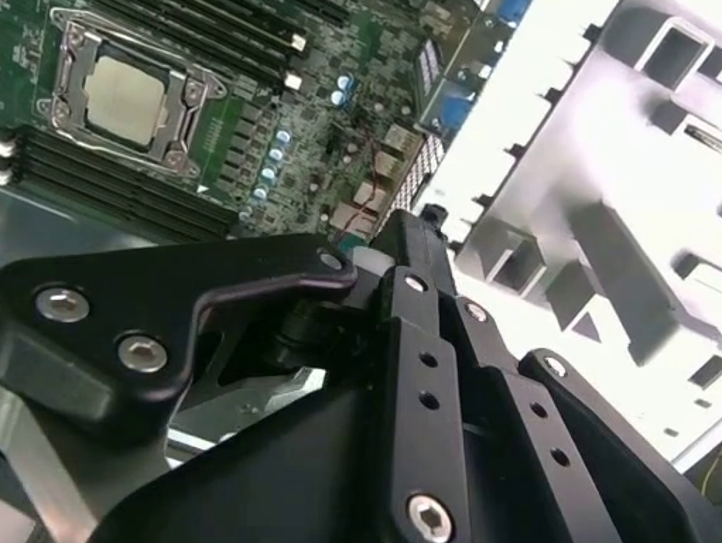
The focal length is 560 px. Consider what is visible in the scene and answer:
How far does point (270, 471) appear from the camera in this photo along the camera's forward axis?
7.0cm

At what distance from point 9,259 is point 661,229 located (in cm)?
41.0

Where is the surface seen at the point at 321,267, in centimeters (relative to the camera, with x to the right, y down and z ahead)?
(-0.8, -0.1, 11.1)

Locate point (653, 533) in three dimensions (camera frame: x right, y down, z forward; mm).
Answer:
(48, 43, 91)

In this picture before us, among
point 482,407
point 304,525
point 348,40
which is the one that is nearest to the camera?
point 304,525

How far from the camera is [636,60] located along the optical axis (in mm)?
286

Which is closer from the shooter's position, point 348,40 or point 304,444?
point 304,444

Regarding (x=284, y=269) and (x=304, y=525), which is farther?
(x=284, y=269)

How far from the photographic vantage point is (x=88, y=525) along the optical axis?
0.063 meters

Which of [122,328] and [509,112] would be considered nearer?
[122,328]

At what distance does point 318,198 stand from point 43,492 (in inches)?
11.93

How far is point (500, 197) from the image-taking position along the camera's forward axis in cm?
37.1

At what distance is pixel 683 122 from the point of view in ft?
1.028

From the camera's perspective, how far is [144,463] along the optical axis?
7.1cm

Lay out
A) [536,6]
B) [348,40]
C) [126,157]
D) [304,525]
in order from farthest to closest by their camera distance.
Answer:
[126,157]
[348,40]
[536,6]
[304,525]

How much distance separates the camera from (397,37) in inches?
12.18

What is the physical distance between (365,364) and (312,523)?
0.040 meters

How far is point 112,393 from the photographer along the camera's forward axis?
6.7 centimetres

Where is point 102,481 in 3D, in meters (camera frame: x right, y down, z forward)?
(-0.031, 0.025, 0.067)

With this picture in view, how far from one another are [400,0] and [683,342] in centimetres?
22.4

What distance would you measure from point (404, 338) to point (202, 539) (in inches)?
1.89

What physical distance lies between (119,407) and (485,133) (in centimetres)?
14.8

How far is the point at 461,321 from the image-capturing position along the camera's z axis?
0.395 feet
